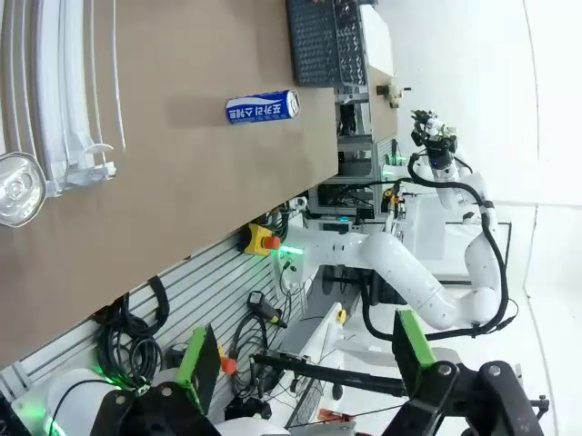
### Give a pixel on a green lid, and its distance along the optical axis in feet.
I can't answer that: there isn't a green lid in the photo.

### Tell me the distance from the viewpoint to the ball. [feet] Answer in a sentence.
There isn't a ball in this view.

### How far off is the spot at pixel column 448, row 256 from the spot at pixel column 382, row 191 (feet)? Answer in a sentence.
The estimated distance from the spot at pixel column 448, row 256 to the spot at pixel column 382, row 191 is 9.1 ft.

